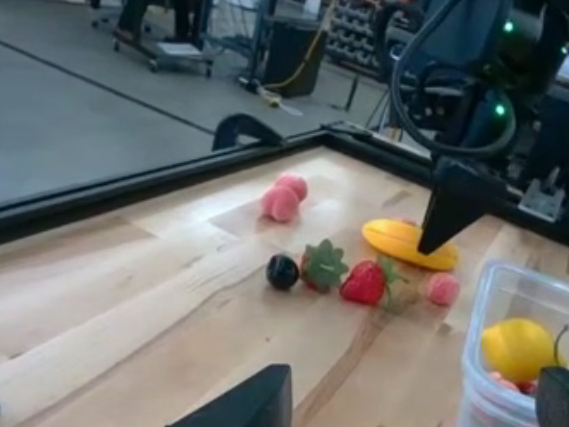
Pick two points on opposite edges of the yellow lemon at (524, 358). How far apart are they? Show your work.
Physical span ~ 4.3 cm
Opposite edges: (524, 319), (524, 381)
Span in pixels = 381 - 319 = 62 px
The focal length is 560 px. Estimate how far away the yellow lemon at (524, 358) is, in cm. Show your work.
Distance from the camera = focal length * physical span / span in pixels = 560 * 4.3 / 62 = 38.8 cm
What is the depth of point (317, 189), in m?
0.664
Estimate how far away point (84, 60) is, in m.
3.428
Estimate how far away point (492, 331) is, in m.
0.395
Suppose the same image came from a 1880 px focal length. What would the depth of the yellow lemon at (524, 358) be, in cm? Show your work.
Distance from the camera = focal length * physical span / span in pixels = 1880 * 4.3 / 62 = 130.4 cm
